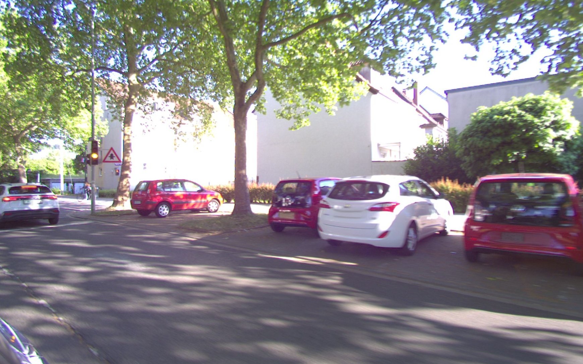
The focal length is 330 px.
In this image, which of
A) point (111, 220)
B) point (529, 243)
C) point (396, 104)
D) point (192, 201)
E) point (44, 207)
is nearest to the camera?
point (529, 243)

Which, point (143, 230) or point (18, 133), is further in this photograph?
point (18, 133)

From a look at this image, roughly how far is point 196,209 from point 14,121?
94.5ft

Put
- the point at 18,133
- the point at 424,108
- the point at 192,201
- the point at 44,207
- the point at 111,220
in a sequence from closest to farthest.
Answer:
the point at 44,207
the point at 111,220
the point at 192,201
the point at 18,133
the point at 424,108

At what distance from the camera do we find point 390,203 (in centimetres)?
598

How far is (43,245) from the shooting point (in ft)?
26.1

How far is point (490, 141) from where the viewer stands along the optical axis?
13.2 m

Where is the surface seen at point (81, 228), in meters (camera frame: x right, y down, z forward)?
(-6.78, 1.47, 10.72)

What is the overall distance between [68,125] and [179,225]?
24.9 m

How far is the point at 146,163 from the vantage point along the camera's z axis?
1663 inches

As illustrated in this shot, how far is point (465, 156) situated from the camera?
14.7 metres

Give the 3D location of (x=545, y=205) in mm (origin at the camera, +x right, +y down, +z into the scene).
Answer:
(3653, 333, 4899)

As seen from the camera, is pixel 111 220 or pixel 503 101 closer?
pixel 111 220

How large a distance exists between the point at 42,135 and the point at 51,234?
117 ft

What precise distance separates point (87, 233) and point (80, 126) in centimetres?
2838

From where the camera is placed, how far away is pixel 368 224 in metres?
5.85

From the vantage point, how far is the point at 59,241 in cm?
845

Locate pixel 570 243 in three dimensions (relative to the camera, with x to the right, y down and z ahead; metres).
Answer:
(3.81, 0.82, 4.66)

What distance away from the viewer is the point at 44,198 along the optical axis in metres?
11.2

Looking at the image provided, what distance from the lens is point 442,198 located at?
7.84 metres

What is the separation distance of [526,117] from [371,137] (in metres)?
9.99

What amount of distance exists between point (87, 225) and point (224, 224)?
17.5 feet

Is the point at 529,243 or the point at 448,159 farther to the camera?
the point at 448,159
